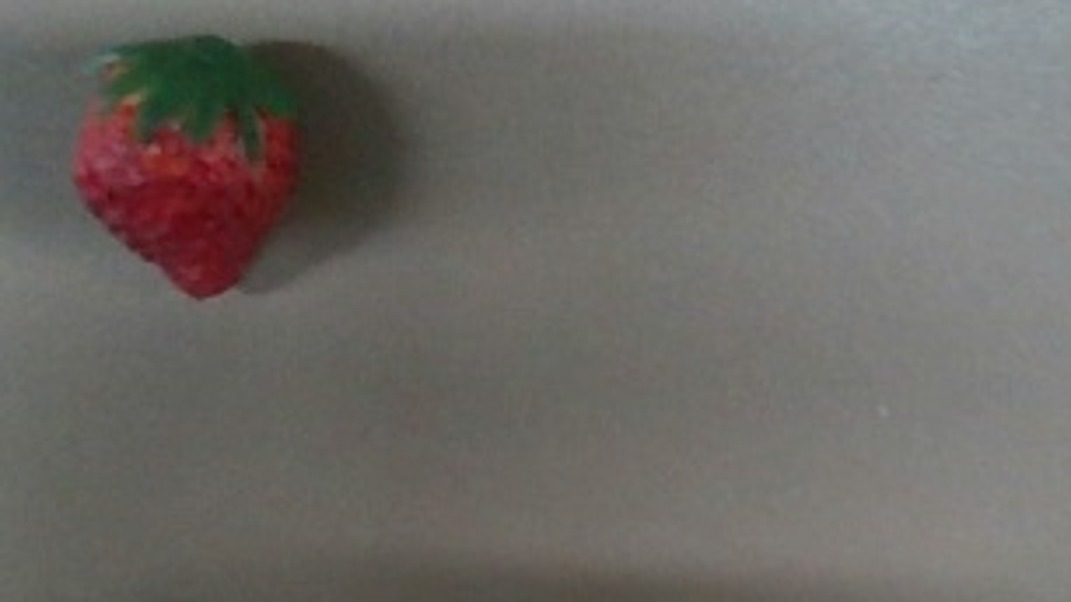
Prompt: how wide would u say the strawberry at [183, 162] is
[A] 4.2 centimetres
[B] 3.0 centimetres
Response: B

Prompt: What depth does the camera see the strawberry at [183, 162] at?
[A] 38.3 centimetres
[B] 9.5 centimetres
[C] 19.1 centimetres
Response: C

